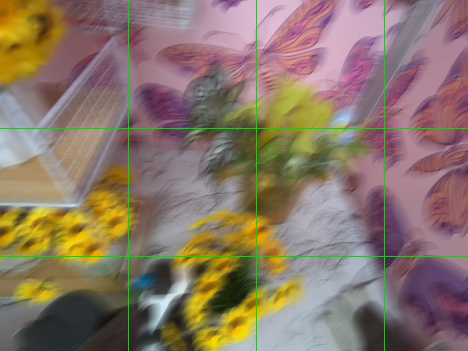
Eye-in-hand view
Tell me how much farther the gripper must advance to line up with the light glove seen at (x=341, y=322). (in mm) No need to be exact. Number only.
199
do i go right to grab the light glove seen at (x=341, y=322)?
yes
